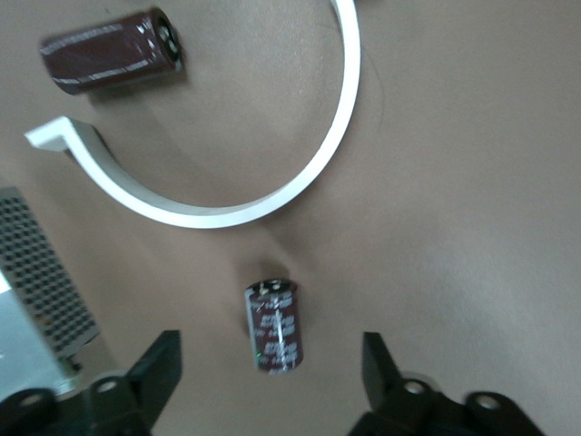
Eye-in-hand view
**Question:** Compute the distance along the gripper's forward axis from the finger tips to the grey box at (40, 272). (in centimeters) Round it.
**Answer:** 5 cm

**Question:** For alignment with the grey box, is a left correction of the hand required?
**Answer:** Yes

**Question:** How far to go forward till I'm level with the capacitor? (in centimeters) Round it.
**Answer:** 3 cm

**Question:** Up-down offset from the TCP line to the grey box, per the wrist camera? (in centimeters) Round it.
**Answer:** Up: 3 cm

